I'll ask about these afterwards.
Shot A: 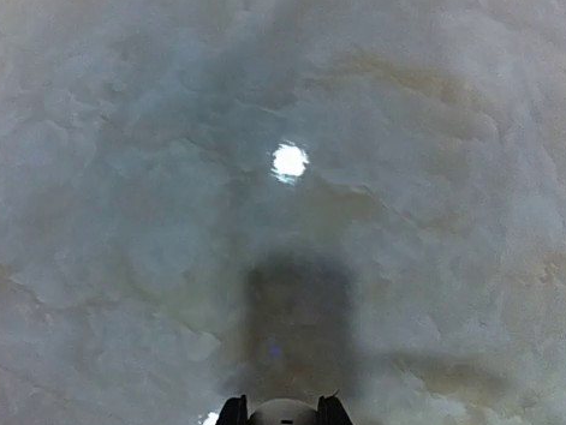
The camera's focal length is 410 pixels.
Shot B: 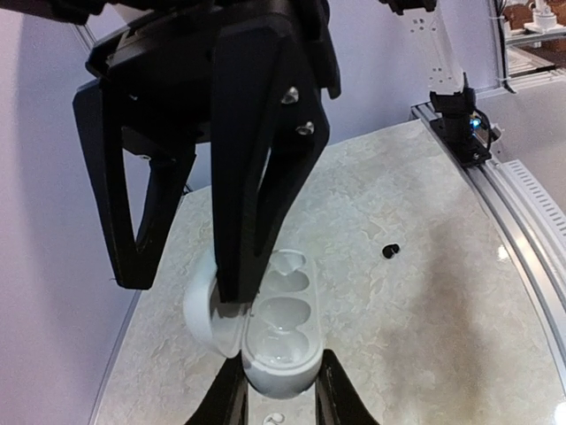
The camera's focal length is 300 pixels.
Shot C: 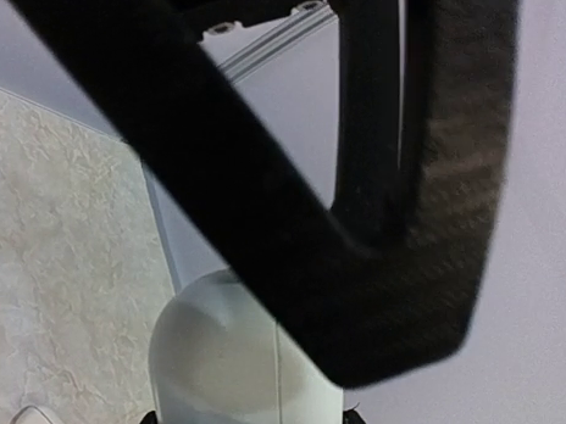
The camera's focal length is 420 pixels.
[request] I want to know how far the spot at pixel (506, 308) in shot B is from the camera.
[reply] 11.3 in
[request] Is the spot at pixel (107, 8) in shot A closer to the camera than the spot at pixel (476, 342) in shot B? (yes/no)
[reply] Yes
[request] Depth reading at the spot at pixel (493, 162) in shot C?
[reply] 1.3 in
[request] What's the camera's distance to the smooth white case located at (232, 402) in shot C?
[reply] 2.7 in
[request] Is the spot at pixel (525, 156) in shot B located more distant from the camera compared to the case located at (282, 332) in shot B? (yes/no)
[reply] Yes
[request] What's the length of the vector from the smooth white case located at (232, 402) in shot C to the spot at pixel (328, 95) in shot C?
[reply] 22.2 in
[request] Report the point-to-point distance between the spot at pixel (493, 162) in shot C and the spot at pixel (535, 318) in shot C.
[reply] 19.4 in
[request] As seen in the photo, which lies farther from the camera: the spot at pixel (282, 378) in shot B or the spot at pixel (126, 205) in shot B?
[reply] The spot at pixel (126, 205) in shot B
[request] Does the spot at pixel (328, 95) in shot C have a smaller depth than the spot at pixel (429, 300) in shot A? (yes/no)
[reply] No
